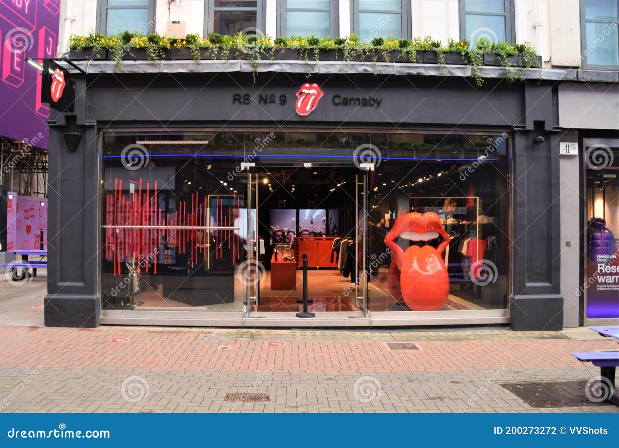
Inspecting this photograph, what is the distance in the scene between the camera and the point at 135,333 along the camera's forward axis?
8.07 metres

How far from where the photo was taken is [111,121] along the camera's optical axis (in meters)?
8.57

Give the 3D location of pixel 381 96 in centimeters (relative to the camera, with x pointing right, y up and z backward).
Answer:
(142, 251, -858)

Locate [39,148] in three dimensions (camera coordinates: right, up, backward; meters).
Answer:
(-14.15, 3.98, -22.81)

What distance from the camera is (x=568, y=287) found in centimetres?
873

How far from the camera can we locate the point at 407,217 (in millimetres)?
9211

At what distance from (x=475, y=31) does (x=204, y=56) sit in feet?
18.4

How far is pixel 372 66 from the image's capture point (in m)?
8.37

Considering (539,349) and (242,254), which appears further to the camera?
(242,254)

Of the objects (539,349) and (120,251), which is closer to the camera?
(539,349)

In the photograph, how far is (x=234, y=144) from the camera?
28.6 feet

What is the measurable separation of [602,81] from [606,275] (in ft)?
12.9

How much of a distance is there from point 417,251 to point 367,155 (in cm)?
228

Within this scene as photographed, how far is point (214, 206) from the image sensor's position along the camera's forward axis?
8.82 meters

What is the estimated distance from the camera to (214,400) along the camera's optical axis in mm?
4902

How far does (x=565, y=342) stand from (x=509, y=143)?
13.0 feet

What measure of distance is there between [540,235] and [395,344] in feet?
12.2

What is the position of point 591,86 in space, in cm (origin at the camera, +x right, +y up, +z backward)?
(568, 276, -876)

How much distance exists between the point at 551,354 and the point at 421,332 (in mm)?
2286

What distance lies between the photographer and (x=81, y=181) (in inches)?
335

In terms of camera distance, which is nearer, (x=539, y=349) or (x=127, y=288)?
(x=539, y=349)
